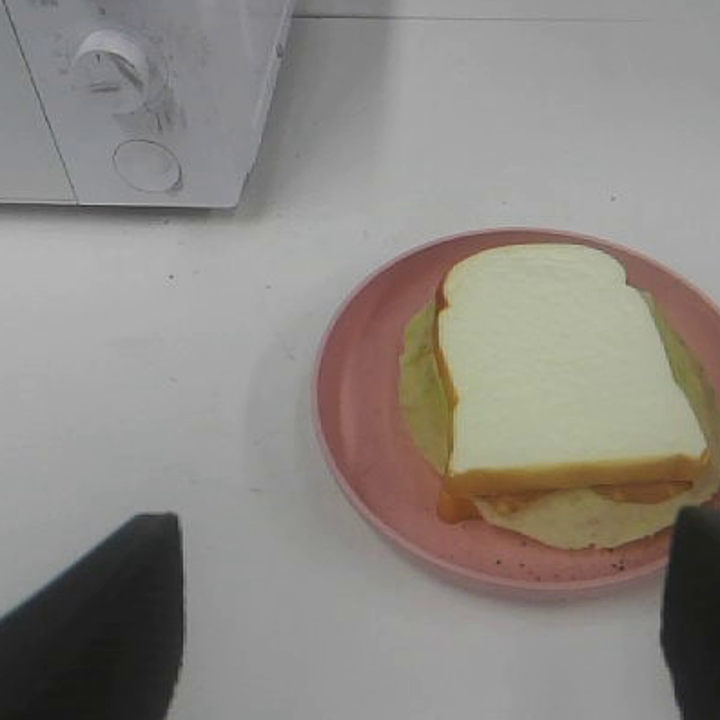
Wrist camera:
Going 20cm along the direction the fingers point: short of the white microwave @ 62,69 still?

Yes.

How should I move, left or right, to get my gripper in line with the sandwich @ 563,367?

right

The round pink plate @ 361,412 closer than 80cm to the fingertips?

Yes.

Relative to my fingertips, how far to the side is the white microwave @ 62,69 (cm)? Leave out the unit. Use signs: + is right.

-17.4

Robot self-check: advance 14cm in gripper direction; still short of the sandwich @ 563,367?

Yes.

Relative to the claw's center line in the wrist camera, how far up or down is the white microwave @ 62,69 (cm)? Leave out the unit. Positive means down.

-3.6

